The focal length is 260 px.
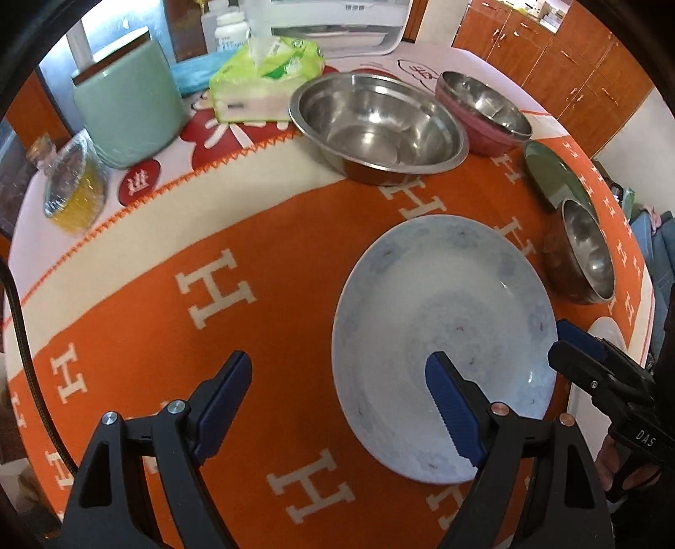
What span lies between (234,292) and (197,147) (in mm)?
165

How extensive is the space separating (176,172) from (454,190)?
0.264 metres

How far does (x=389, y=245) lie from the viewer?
6.24 inches

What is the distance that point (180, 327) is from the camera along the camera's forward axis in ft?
0.501

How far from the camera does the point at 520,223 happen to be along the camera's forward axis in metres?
0.218

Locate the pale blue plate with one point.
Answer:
[442, 346]

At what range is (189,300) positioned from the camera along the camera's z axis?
6.27 inches

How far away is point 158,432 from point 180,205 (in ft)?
0.611

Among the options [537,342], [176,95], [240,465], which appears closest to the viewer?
[240,465]

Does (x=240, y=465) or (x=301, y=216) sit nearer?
(x=240, y=465)

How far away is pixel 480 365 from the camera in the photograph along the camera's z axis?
0.525 feet

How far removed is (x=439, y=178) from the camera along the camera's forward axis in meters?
0.219

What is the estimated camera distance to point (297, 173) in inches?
7.96

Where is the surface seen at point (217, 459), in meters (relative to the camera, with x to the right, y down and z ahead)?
(-0.077, 0.112, 0.128)

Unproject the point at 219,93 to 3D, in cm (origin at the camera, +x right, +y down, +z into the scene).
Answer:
(-11.2, -18.5, 17.9)

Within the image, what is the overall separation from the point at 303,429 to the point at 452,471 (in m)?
0.097

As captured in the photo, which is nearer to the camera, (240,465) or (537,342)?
(240,465)

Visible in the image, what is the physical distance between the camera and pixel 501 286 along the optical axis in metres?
0.176
